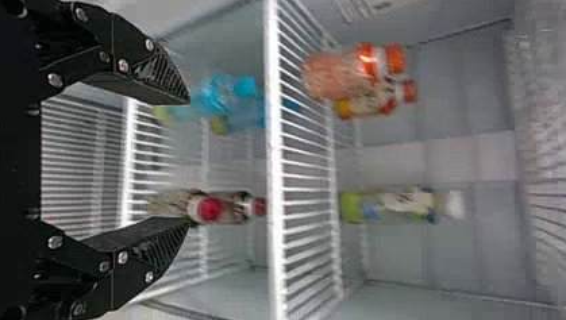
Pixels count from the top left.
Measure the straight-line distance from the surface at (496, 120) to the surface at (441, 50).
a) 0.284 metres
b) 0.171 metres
b
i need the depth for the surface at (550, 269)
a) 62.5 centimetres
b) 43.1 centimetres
b
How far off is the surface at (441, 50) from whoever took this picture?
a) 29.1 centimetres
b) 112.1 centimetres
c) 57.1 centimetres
c
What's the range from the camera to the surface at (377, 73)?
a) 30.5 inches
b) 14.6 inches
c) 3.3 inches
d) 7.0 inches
b
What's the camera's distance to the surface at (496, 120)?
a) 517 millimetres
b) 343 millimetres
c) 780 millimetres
a
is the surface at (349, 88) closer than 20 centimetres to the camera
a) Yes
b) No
b
